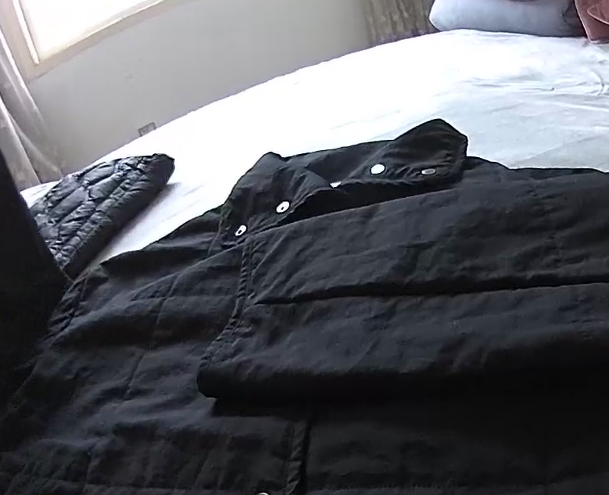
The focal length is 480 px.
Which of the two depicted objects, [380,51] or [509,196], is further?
[380,51]

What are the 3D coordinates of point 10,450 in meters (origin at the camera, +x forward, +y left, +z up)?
(0.304, 0.239, -0.131)

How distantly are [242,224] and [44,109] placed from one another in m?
2.039

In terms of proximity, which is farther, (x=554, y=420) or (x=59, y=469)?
(x=59, y=469)

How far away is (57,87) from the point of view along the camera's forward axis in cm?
198.1

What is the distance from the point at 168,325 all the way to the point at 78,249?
0.335 m

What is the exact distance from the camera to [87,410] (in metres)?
0.312

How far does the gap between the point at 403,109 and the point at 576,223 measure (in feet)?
1.701

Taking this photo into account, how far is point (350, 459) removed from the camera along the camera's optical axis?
21.4 cm

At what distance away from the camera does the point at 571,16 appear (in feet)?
3.739

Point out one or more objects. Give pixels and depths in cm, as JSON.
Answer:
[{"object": "large black coat", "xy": [413, 397], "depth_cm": 23.0}]

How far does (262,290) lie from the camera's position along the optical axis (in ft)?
1.099

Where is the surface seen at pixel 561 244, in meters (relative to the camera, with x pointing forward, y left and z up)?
(0.268, -0.155, 0.008)

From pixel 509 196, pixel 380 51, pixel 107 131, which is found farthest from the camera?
pixel 107 131

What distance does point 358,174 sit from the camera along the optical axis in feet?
1.436

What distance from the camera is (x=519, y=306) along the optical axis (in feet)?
0.785

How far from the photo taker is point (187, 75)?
2.206 m

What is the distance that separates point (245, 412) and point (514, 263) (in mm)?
180
